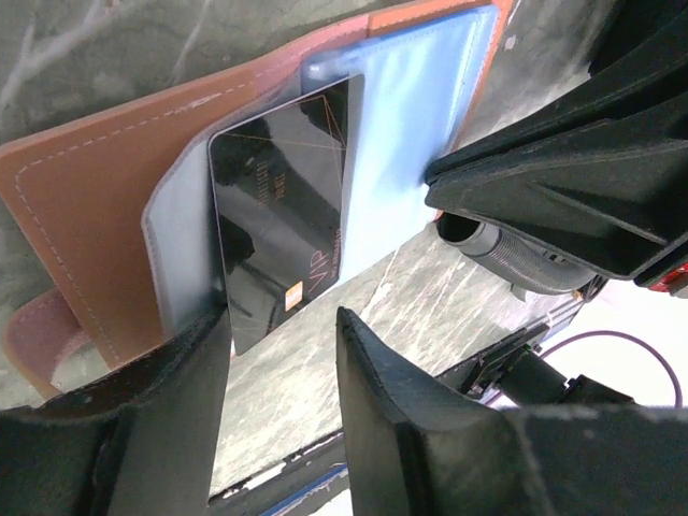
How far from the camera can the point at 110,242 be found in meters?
0.108

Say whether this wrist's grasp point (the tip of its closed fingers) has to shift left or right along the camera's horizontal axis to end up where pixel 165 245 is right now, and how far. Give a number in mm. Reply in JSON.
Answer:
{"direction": "left", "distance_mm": 24}

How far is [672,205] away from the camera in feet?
0.537

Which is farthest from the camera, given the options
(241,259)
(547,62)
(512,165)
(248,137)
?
(547,62)

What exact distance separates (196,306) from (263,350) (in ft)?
0.241

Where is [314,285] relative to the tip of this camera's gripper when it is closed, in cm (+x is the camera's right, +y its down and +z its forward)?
(0.8, -0.8, 2.5)

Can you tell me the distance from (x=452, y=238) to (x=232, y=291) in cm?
12.6

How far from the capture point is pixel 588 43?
239 millimetres

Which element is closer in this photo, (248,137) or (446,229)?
(248,137)

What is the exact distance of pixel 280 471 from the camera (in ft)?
0.980

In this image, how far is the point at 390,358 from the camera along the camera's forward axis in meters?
0.100

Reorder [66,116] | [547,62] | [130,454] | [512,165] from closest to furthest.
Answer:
[130,454] → [66,116] → [512,165] → [547,62]

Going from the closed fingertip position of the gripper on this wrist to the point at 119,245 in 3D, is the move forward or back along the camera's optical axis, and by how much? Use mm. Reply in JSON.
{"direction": "back", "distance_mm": 38}

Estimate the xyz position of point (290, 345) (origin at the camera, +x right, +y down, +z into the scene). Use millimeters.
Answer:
(-25, 40, 212)

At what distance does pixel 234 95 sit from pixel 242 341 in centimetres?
8.6

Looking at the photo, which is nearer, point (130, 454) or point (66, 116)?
point (130, 454)

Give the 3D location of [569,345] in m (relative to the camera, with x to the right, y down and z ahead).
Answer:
(0.384, 0.151, 0.830)

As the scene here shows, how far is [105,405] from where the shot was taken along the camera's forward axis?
0.226 feet

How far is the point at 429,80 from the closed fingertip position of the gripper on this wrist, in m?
0.090

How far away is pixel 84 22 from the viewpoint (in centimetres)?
8.4

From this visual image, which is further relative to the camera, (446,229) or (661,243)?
(446,229)

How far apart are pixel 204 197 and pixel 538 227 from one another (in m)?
0.131

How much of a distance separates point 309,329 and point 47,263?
12.9 cm

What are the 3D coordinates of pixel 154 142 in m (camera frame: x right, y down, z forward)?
(-0.043, -0.026, 0.101)

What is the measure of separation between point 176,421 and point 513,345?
1.732 feet

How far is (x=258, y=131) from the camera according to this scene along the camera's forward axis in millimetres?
116

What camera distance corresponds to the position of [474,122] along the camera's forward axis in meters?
0.208
